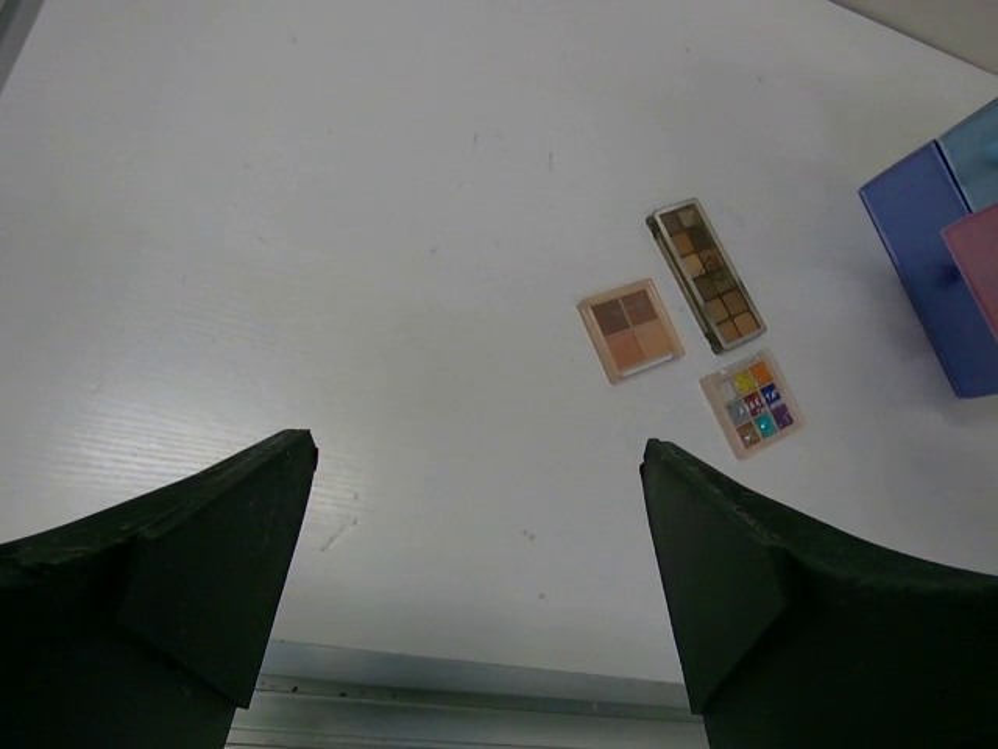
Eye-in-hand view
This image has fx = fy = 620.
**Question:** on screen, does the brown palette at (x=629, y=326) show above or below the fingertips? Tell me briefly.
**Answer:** In the picture, the brown palette at (x=629, y=326) is above the fingertips.

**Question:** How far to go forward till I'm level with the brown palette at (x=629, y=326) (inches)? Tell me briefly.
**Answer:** The brown palette at (x=629, y=326): 9.8 in.

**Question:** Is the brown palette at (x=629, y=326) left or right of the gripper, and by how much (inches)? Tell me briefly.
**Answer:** 4.1 in to the right, roughly.

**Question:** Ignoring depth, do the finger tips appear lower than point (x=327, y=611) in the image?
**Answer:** No.

